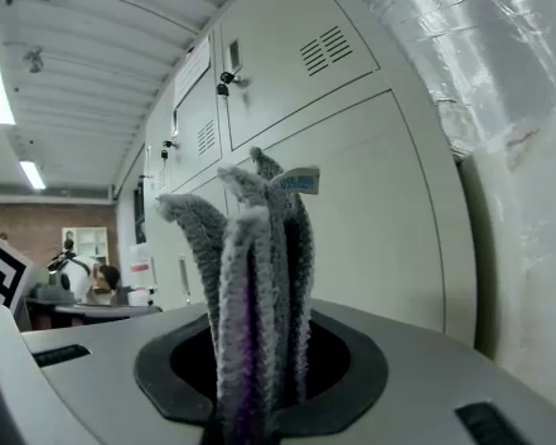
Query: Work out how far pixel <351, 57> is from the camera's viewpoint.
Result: 7.1 in.
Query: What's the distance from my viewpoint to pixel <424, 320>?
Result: 6.1 in.
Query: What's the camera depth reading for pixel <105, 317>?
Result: 4.9 in.
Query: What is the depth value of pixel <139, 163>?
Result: 100.0 in.
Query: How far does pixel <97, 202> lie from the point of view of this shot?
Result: 120.1 in.
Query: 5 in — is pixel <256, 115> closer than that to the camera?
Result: No.
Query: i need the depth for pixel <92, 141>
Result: 75.1 in.
